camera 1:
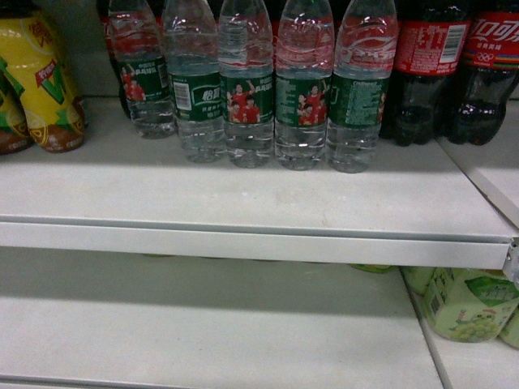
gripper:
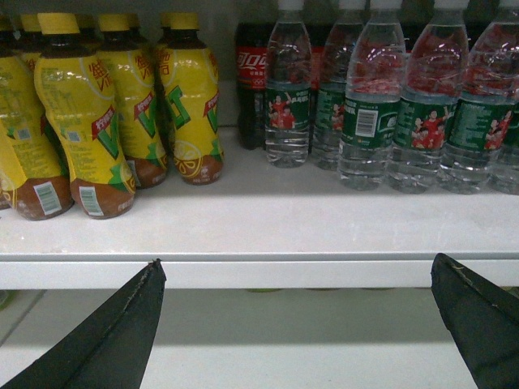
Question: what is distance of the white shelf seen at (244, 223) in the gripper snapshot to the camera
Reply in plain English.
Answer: Close to 36.6 cm.

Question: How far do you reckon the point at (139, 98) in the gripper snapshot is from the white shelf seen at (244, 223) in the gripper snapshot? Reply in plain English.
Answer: ~18.8 cm

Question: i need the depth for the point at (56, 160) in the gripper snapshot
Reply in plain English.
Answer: About 35.7 cm from the camera.

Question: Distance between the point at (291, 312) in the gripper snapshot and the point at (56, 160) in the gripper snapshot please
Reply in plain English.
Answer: Somewhere around 42.2 cm.

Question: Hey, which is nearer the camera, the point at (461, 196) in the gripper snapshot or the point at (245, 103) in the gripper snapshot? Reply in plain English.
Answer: It's the point at (461, 196) in the gripper snapshot.

